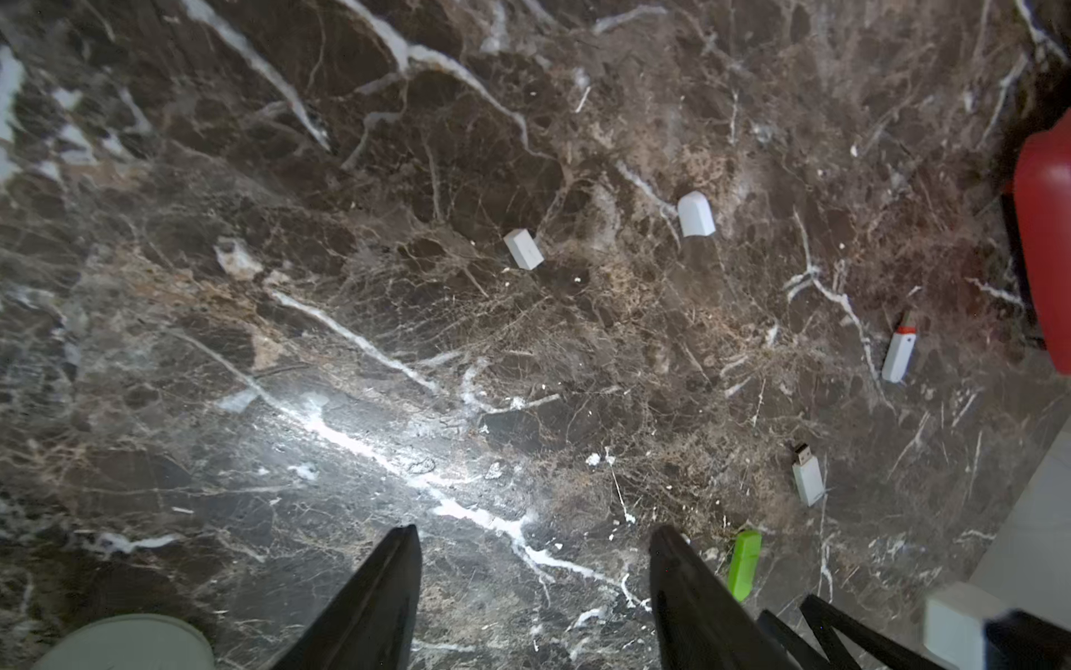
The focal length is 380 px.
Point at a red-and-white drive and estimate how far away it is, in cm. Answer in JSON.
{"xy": [898, 351], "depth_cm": 29.9}
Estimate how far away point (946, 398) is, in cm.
35.5
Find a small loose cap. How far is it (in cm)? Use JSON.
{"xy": [522, 250], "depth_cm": 16.8}
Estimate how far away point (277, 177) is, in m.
0.148
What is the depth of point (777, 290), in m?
0.250
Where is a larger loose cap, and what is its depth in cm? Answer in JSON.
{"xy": [696, 215], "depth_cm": 19.9}
